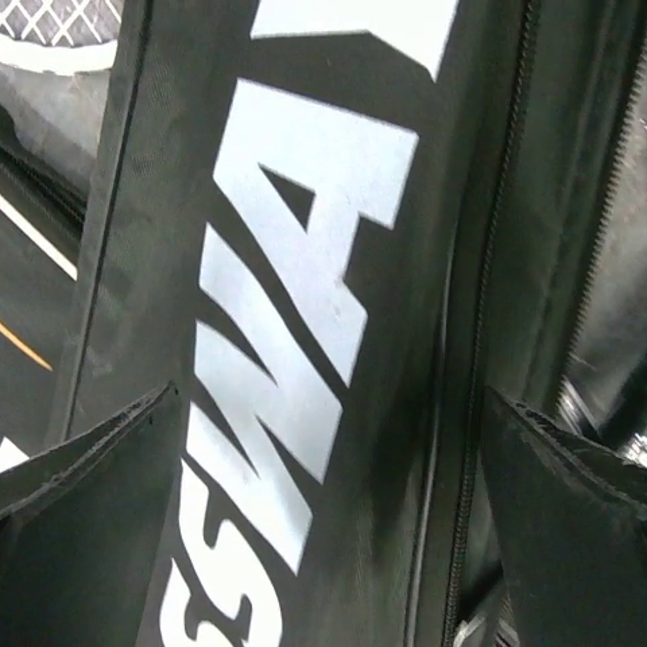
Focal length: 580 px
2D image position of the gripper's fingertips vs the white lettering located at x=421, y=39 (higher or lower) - lower
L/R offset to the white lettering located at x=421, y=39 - 1.8 cm to the right
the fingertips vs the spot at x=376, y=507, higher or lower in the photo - higher
